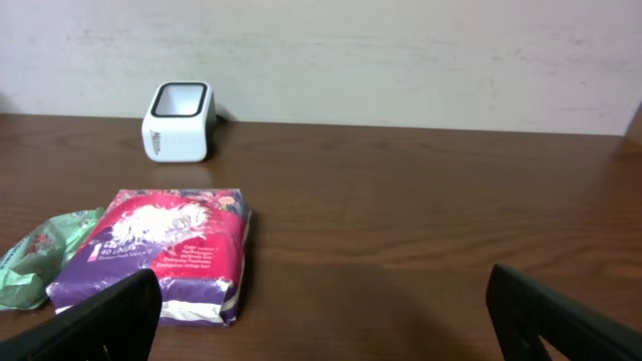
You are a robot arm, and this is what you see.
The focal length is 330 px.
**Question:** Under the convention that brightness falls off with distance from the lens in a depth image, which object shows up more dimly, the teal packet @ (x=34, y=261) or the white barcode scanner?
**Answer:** the white barcode scanner

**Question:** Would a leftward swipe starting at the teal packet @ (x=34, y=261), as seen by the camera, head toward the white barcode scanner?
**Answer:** no

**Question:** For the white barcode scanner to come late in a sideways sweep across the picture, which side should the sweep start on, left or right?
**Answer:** right

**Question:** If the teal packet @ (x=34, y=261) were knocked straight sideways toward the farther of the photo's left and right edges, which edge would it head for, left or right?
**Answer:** right

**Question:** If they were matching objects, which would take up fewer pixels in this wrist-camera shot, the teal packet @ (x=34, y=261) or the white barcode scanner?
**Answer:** the white barcode scanner

